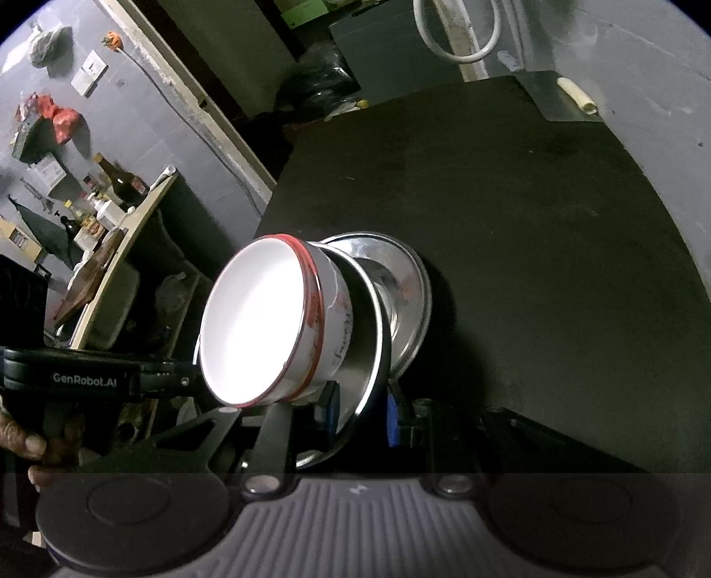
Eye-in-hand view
* **distance the bowl at (267, 320) to the black table at (533, 222):** 23.9 centimetres.
* **depth to the bowl at (267, 320):** 14.6 centimetres.
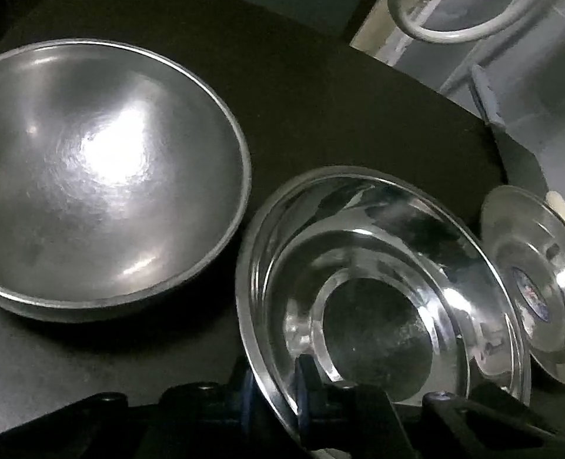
* **distance the shiny steel plate at (383, 291) to the spot at (320, 138):** 11.3 centimetres.
* **depth to the black table at (318, 103):** 30.5 centimetres.
